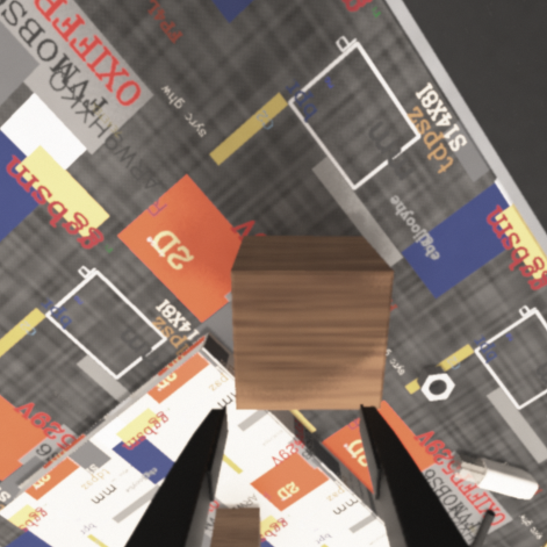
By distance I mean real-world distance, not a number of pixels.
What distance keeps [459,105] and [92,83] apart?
0.819 metres

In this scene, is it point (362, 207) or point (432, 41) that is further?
point (432, 41)

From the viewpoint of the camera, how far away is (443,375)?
0.710 feet

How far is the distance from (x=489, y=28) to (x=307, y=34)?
571 millimetres

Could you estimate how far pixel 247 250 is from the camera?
175 millimetres

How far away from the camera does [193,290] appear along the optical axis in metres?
0.212

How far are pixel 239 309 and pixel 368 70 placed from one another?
12.1cm

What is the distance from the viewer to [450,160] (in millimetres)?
190

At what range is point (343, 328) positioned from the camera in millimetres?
152

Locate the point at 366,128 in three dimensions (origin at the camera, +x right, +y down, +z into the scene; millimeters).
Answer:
(43, -67, 186)

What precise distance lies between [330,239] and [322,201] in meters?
0.020

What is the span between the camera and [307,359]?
6.16 inches

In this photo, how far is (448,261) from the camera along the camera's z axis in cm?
20.5

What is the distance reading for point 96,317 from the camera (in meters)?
0.218

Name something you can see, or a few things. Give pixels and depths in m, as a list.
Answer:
- plug (495,476): 0.232 m
- book (259,469): 0.224 m
- cube (309,322): 0.152 m
- nut (437,389): 0.225 m

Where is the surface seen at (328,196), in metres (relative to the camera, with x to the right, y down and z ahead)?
(0.027, -0.037, 0.196)
